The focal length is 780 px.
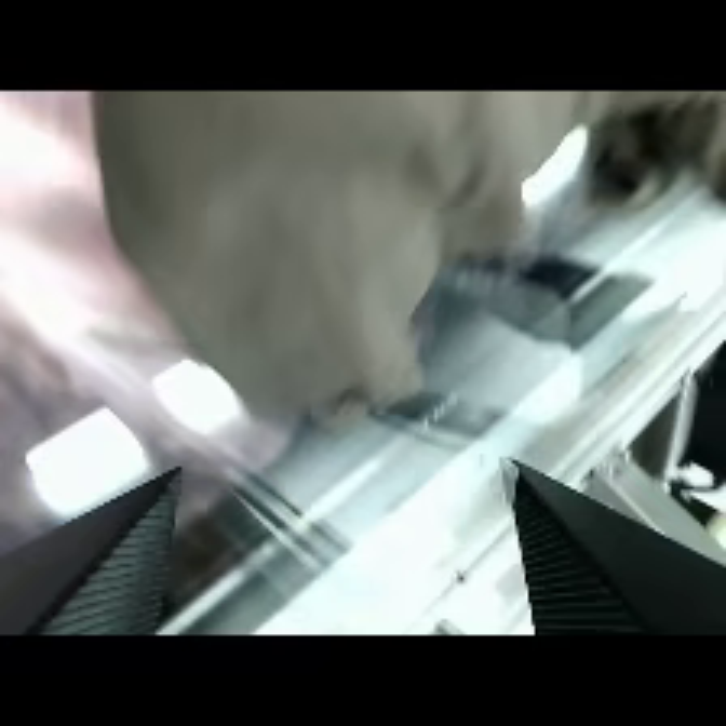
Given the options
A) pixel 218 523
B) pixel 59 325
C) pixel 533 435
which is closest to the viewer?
pixel 59 325

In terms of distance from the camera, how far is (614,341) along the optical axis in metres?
0.512

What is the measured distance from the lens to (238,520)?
0.353 meters

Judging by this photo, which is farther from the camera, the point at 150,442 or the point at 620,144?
the point at 620,144

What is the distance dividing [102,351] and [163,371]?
28mm

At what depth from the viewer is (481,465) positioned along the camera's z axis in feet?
1.470

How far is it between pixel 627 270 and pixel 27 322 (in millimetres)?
401

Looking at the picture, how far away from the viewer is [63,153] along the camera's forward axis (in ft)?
0.731

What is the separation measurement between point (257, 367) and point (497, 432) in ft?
0.655

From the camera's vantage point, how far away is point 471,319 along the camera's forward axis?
0.425m

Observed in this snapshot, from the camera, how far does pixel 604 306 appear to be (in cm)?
50.4

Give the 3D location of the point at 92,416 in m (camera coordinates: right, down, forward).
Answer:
(-0.086, 0.014, 0.273)

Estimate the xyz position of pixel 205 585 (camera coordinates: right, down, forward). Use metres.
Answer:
(-0.060, 0.095, 0.352)

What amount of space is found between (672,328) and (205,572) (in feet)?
1.351

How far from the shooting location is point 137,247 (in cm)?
24.9

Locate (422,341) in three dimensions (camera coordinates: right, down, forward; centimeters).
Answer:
(4.4, -1.7, 40.3)

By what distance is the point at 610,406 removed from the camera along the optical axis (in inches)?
21.69

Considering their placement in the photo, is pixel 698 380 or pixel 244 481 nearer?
pixel 244 481

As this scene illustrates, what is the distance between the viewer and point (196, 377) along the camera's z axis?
0.299 m

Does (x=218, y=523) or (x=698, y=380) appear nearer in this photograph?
(x=218, y=523)

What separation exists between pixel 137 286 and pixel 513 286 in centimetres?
24.7

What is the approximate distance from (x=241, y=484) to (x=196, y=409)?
0.054 m

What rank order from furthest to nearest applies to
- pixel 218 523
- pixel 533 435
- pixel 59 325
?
pixel 533 435 > pixel 218 523 > pixel 59 325
